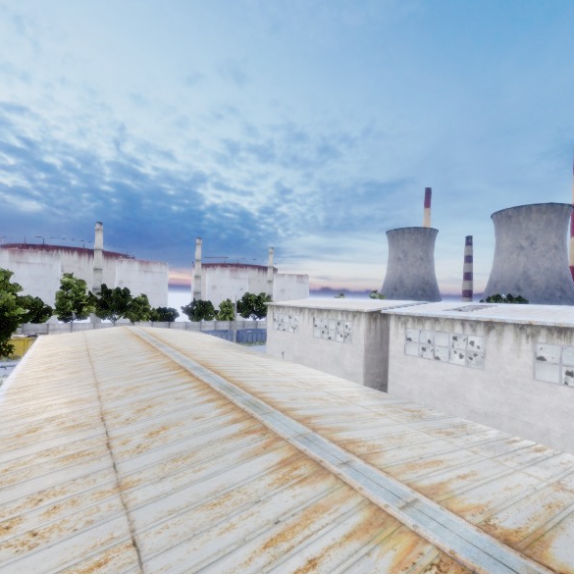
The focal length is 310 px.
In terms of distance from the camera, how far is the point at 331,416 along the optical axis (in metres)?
8.65

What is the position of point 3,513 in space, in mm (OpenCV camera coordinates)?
(-4650, 3748, 5131)

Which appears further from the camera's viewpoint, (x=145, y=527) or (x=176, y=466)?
(x=176, y=466)

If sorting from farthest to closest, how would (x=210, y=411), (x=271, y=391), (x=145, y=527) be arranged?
(x=271, y=391) > (x=210, y=411) > (x=145, y=527)

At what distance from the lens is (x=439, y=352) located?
27.8 m

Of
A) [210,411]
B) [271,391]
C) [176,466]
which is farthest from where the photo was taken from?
[271,391]

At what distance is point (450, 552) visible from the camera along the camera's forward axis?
3785mm

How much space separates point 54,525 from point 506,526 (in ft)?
22.2

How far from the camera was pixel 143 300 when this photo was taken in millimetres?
62180

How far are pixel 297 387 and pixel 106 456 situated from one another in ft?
22.3

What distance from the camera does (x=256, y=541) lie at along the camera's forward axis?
13.8 feet

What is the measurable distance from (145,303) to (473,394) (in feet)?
193

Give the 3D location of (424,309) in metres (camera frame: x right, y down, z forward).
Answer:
(10.59, 1.85, 23.85)

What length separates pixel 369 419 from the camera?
29.0 ft

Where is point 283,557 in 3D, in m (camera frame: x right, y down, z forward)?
(-0.05, 3.49, 3.90)

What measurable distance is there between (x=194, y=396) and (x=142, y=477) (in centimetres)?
400

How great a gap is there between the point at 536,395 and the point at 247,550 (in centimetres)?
1859

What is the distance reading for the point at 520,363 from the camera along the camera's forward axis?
1696cm

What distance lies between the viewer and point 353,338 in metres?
27.5

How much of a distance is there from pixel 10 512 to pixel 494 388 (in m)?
21.2

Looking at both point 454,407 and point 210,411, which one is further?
point 454,407

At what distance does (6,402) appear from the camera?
10.5 meters

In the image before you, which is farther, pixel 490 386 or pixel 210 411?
pixel 490 386
